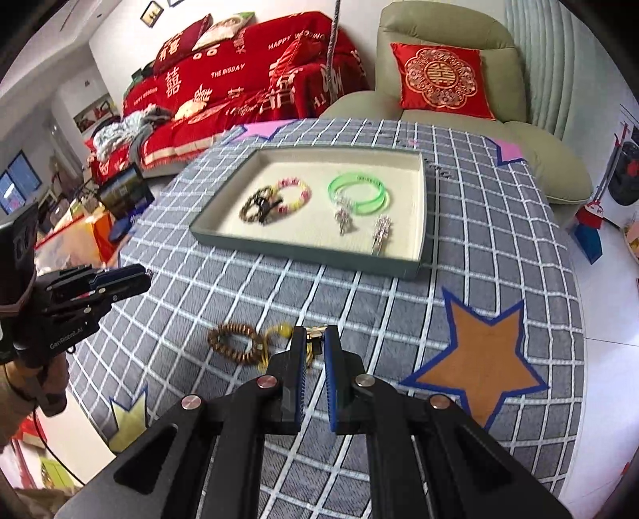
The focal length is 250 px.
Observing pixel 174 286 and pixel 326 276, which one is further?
pixel 174 286

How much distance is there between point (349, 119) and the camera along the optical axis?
49.0 centimetres

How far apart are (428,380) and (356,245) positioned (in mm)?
160

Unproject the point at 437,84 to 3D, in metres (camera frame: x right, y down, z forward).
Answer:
(0.490, -0.742, 0.658)

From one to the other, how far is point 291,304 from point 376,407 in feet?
0.615

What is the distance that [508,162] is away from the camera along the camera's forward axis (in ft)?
1.062

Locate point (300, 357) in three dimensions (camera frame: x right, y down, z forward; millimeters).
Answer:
(-5, 33, 91)

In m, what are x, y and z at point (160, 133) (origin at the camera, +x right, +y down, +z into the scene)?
(-1.053, -0.964, 1.248)

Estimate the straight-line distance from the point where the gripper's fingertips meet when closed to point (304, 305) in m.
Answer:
0.113

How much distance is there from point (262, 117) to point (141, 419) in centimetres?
109.4

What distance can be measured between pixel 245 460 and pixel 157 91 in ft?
8.652

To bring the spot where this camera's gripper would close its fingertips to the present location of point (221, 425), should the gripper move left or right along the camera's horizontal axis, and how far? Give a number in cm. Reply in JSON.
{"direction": "left", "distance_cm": 2.9}

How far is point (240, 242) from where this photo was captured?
0.908ft

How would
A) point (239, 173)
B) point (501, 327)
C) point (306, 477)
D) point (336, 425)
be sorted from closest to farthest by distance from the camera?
point (336, 425), point (306, 477), point (501, 327), point (239, 173)

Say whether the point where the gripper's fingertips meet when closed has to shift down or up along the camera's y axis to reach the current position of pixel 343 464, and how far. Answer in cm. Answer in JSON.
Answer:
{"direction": "down", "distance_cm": 11.8}

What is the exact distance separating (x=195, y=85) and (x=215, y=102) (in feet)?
0.977

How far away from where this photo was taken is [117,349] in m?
0.251

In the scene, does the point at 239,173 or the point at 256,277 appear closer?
the point at 256,277

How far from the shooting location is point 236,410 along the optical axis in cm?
6.0

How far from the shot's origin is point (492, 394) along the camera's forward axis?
154 mm

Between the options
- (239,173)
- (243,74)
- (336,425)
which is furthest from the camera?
(243,74)

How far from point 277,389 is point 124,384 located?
0.955ft

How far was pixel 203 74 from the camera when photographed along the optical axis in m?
1.265

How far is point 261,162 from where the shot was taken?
0.415m

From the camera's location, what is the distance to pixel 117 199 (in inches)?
22.66

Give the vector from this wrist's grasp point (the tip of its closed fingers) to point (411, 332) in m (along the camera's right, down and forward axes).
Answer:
(0.088, 0.018, 0.077)

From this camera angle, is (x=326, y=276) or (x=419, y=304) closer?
(x=419, y=304)
